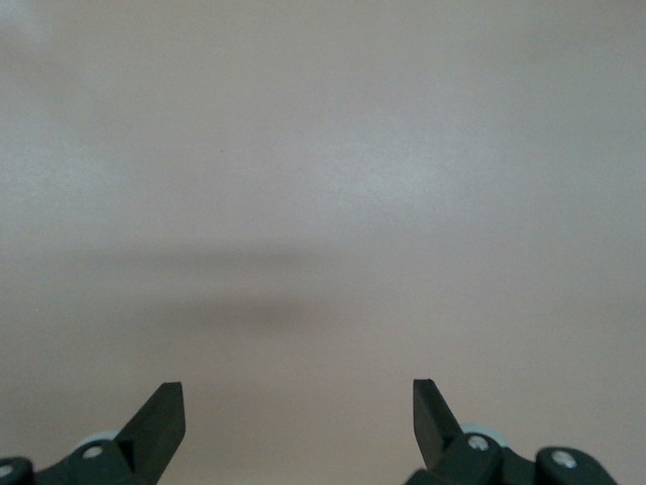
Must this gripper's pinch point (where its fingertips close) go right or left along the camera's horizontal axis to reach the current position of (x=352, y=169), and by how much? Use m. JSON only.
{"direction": "right", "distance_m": 0.050}

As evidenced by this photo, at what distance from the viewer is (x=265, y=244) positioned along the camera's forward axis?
0.58 metres

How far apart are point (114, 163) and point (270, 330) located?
1.108ft

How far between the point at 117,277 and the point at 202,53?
352 millimetres

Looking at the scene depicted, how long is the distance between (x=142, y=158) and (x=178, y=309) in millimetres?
230

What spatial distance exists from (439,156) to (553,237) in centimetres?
21.1

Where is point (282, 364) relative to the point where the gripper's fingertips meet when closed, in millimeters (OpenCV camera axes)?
(-56, 124, 433)

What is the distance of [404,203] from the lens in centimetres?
57.4

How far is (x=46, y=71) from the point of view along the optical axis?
558 millimetres

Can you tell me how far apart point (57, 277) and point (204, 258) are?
22.8 centimetres

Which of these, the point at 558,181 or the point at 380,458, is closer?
the point at 558,181

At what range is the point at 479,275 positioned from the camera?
58.4 cm

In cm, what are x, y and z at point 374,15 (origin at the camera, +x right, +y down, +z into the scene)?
(7.0, -32.3, 54.9)

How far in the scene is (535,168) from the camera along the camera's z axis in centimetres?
56.8

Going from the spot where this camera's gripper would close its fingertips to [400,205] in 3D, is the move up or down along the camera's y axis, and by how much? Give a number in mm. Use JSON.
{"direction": "up", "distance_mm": 116}

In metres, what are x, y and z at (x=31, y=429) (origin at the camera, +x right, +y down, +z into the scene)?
(-0.459, 0.290, 0.606)

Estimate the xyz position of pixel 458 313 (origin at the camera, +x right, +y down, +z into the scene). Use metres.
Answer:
(0.201, 0.105, 0.589)

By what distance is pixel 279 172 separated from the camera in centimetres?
57.0

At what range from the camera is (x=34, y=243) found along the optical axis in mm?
581

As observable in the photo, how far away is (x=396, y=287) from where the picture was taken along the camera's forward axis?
0.59 m

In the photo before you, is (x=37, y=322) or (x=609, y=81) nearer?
(x=609, y=81)

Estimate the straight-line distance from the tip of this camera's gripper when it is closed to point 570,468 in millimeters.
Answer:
100

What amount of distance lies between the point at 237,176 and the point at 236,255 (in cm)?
11.6

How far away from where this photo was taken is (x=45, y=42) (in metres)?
0.56
